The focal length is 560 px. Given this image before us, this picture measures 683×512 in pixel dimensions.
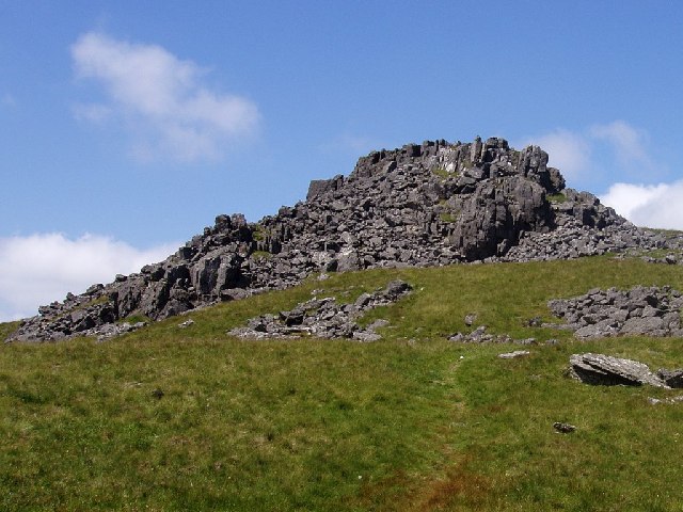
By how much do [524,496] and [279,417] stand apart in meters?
11.5

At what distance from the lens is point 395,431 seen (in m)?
26.2

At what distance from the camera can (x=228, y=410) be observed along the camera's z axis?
26.8m

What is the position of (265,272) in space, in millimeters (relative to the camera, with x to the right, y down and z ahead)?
(-10473, 2270, 76750)

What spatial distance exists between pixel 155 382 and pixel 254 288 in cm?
4420

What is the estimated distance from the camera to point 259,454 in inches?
918

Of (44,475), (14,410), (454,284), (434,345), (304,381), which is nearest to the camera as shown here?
(44,475)

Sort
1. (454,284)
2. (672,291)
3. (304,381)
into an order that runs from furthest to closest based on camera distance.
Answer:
(454,284) > (672,291) > (304,381)

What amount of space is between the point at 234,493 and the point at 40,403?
36.4 ft

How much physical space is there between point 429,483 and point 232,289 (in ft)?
172

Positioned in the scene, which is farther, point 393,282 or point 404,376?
point 393,282

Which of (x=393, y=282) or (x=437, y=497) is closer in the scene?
(x=437, y=497)

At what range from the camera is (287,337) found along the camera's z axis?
155ft

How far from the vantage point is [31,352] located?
3350cm

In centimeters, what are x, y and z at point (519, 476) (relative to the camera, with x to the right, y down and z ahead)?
(696, 863, 2191)

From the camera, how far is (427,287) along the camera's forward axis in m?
60.8

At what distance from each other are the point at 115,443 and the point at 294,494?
784cm

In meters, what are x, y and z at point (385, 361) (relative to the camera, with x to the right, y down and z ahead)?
(2.84, 6.74, 35.84)

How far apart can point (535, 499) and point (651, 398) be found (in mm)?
11437

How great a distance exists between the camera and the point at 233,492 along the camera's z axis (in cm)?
2070

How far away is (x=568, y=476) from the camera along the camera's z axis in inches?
849

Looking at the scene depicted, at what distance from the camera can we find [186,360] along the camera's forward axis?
33.5 m

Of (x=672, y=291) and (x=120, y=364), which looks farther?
(x=672, y=291)
